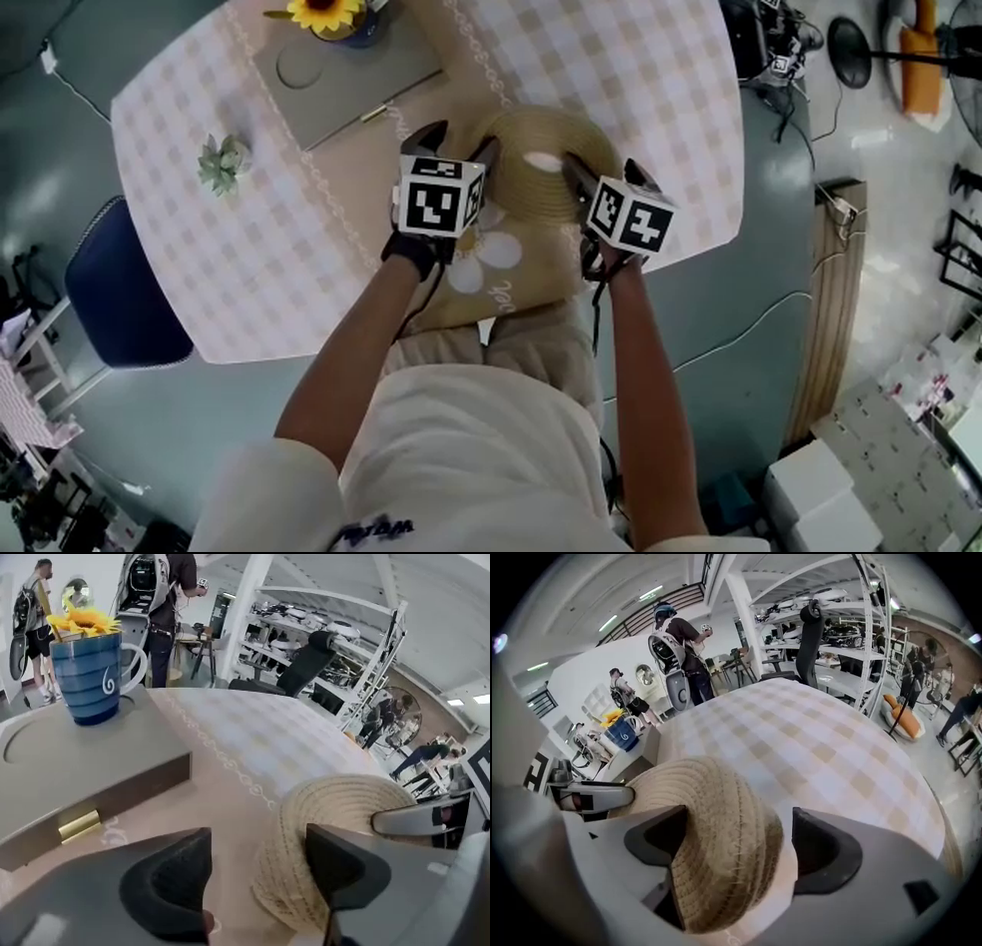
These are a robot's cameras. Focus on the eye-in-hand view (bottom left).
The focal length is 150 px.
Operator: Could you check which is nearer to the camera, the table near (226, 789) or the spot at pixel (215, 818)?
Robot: spot at pixel (215, 818)
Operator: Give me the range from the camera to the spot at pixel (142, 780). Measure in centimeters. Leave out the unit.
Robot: 12.1
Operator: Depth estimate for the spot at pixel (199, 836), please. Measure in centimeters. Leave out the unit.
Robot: 7.6
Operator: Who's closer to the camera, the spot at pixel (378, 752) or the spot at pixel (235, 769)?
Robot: spot at pixel (235, 769)
